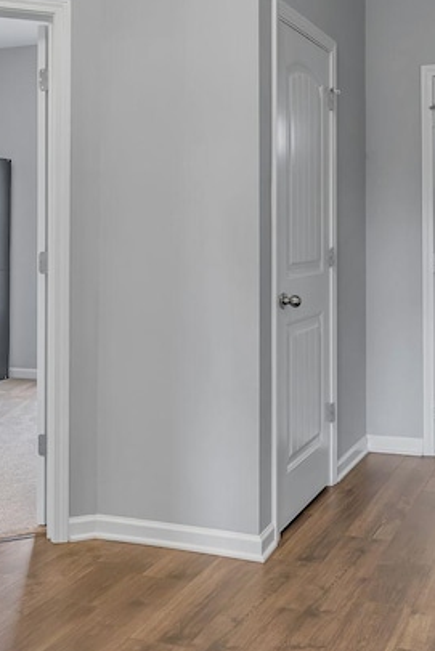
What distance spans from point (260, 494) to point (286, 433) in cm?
31

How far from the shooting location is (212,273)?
10.6 feet

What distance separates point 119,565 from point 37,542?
0.42m

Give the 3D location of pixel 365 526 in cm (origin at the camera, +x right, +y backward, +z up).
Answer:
(60, -357, -81)

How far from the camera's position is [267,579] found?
3.09 m

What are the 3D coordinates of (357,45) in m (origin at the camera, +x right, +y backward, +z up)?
(0.73, -4.35, 1.46)

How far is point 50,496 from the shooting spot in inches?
137

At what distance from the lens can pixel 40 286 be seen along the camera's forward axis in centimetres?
349

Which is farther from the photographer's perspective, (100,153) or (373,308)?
(373,308)

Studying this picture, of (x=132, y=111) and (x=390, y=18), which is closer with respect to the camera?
(x=132, y=111)

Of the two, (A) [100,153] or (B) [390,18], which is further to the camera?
(B) [390,18]

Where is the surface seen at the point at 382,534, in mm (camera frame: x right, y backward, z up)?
(658, -3474, -819)

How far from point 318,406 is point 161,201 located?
48.6 inches

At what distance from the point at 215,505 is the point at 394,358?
5.53 ft

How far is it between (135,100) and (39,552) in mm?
1749

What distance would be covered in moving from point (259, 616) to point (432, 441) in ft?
6.74

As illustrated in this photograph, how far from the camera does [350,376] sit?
4.39 m

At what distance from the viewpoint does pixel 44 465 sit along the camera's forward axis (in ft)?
11.6

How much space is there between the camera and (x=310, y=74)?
3.67 metres

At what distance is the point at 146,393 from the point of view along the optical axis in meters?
3.40

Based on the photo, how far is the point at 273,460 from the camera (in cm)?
333
